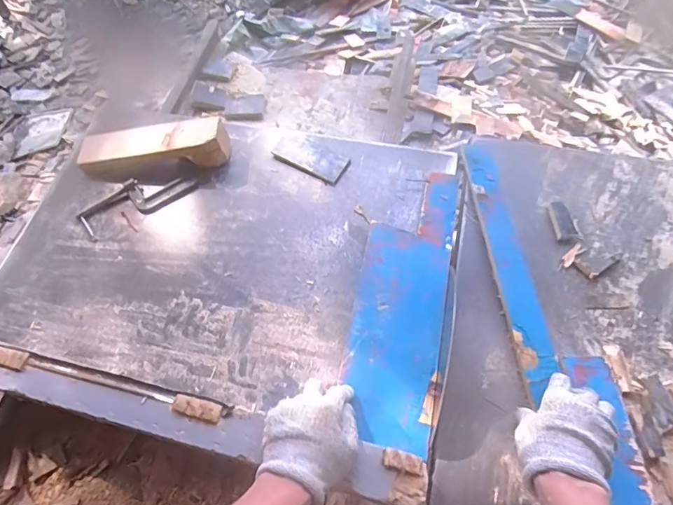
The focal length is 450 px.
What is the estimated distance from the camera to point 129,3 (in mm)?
2308

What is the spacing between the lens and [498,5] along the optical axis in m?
2.196

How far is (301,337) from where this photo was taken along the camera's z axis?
2.150 feet

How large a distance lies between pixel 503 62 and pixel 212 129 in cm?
139.7

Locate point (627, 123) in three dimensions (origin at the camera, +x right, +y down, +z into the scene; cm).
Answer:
(105.2, -47.0, 176.2)

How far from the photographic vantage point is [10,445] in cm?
62.9

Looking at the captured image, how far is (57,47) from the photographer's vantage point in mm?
2225

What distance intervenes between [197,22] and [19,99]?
3.039 ft

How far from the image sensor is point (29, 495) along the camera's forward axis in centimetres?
60.8

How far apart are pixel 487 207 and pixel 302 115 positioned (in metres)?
0.453

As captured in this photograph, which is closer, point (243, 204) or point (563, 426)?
point (563, 426)

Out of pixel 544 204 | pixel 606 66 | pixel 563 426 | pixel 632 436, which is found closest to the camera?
pixel 563 426

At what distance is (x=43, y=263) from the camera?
720 mm

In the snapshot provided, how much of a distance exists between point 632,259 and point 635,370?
0.171 meters

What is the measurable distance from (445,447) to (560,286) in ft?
0.957

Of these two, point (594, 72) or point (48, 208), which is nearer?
point (48, 208)

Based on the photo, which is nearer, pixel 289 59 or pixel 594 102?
pixel 594 102

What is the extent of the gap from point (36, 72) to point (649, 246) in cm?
249.4

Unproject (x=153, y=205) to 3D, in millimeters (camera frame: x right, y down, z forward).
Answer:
(-321, -82, 768)

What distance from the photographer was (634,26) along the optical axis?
84.04 inches

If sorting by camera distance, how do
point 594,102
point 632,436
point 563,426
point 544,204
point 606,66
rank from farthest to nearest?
1. point 606,66
2. point 594,102
3. point 544,204
4. point 632,436
5. point 563,426

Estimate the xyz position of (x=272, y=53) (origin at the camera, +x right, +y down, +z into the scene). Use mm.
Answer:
(-303, -929, 2105)

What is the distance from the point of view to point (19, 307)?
26.78 inches
